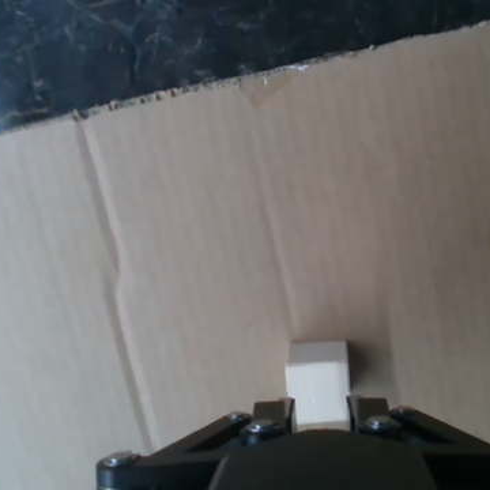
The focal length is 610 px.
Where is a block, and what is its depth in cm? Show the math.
Position in the image: (317, 379)
Edges: (285, 387), (349, 384)
Span in the image = √((349 - 285)² + (387 - 384)²) = 64 px
True span ≈ 3.1 cm
Depth = focal length × true span / span in the image = 610 × 3.1 / 64 = 29.5 cm
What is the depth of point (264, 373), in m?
0.323
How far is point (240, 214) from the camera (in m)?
0.307
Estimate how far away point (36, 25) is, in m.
0.296
